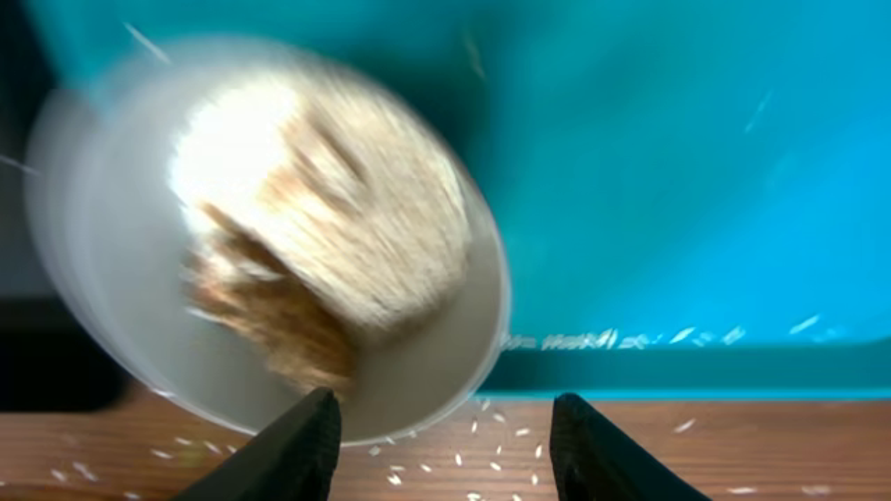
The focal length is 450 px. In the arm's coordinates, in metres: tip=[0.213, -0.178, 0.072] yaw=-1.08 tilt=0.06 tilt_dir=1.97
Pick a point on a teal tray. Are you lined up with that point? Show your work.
Teal tray: at (666, 127)
Spot straight below the gripper: (455, 271)
Error right in the picture: about 0.065 m
Error up in the picture: about 0.046 m
Picture right, in the arm's axes = (cos(yaw), sin(yaw)) = (cos(-1.08), sin(-1.08)) = (0.471, -0.882)
Picture up, in the arm's axes = (-sin(yaw), cos(yaw)) = (0.882, 0.471)
Move = error right * picture right + error up * picture up = 0.065 * (0.471, -0.882) + 0.046 * (0.882, 0.471) = (0.071, -0.036) m
Goal = tip + move = (0.213, -0.178) + (0.071, -0.036) = (0.284, -0.214) m
Length of the move = sqrt(0.071^2 + (-0.036)^2) = 0.080 m
Lined up (within 0.02 m)? 0.080 >= 0.02, so no
